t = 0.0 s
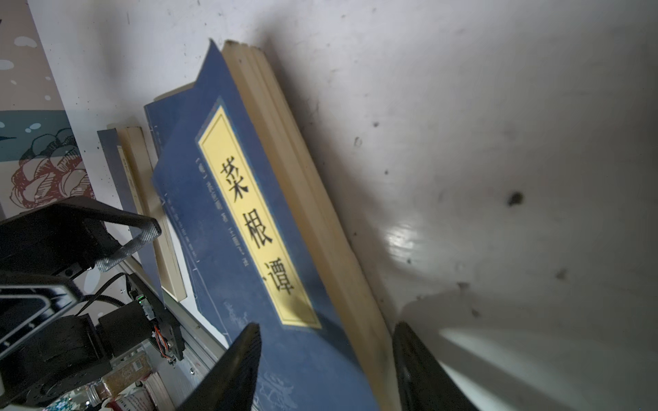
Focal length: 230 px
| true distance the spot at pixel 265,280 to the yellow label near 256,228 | 26 millimetres |
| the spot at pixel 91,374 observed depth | 312 millimetres |
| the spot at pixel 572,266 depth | 61 millimetres |
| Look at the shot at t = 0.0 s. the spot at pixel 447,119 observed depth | 68 millimetres |
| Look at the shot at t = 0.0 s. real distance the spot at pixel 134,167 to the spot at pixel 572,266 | 310 millimetres |
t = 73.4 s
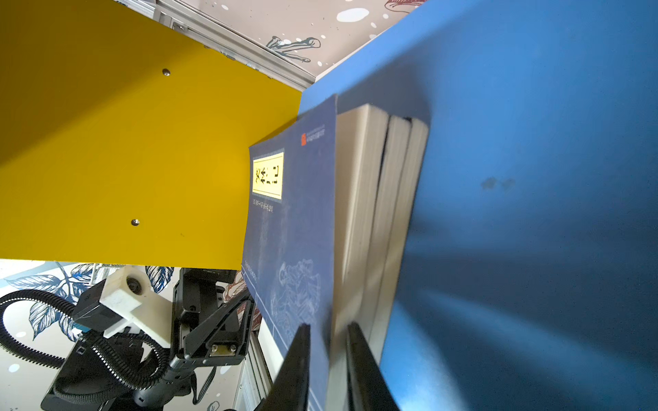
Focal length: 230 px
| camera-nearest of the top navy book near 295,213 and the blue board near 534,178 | the blue board |
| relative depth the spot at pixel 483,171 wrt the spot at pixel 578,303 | 25 millimetres |
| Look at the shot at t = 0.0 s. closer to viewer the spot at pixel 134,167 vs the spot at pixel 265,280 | the spot at pixel 265,280 |
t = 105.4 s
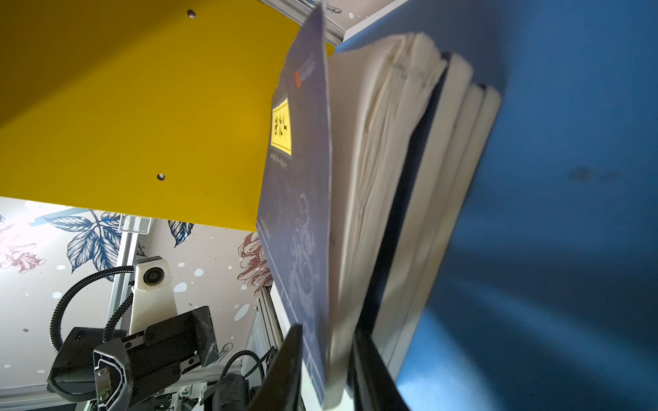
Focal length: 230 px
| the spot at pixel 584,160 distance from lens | 68 millimetres |
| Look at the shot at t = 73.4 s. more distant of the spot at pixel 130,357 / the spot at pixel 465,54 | the spot at pixel 130,357 |
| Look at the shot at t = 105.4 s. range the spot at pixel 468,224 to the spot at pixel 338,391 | 79 millimetres |
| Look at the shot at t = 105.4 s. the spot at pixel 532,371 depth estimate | 72 millimetres |
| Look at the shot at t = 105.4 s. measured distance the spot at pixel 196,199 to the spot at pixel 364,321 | 195 millimetres |
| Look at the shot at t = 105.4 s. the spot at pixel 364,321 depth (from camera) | 92 millimetres |
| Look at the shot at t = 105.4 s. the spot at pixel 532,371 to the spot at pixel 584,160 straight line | 62 millimetres |
